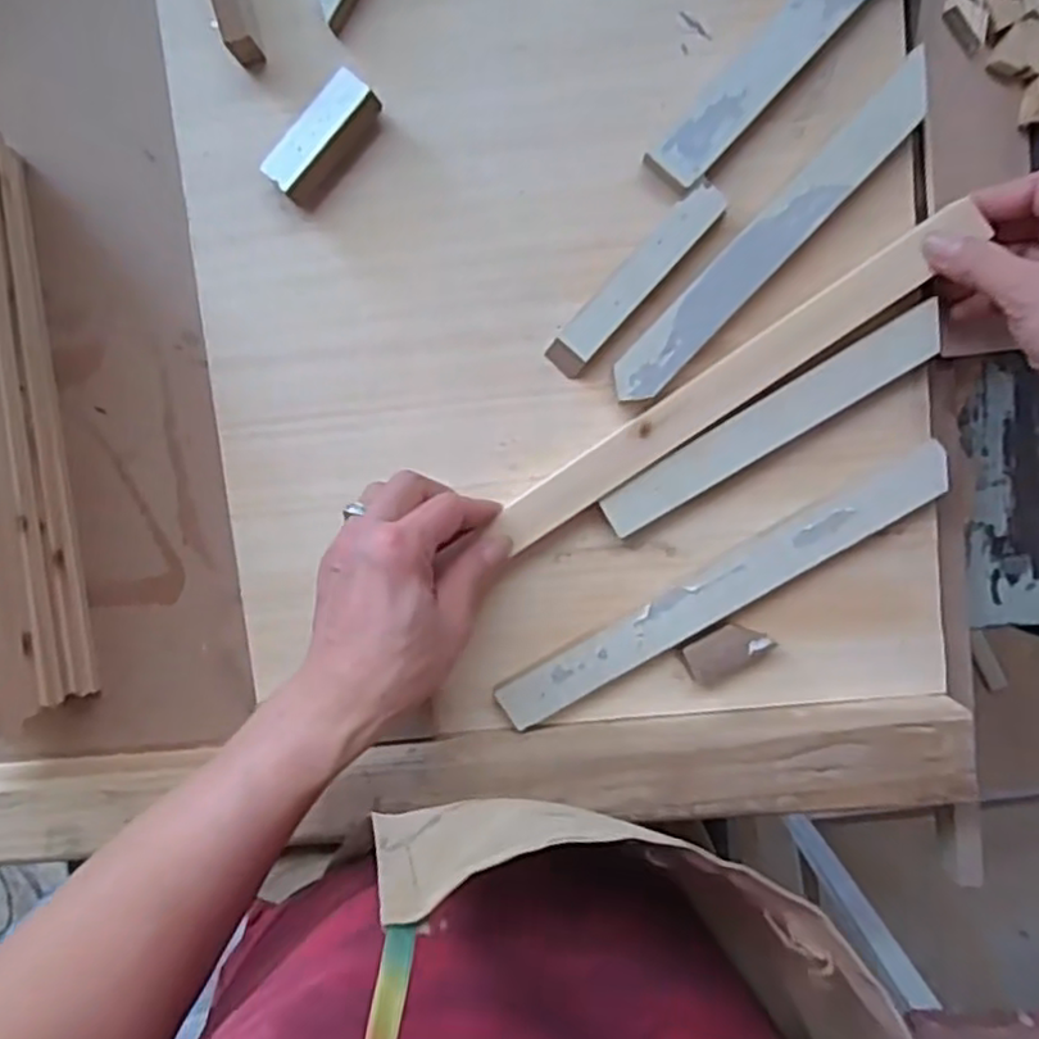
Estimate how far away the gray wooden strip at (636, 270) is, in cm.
47.6
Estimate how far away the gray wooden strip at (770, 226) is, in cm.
46.7
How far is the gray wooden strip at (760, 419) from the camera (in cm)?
47.8
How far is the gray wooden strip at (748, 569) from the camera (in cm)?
49.1
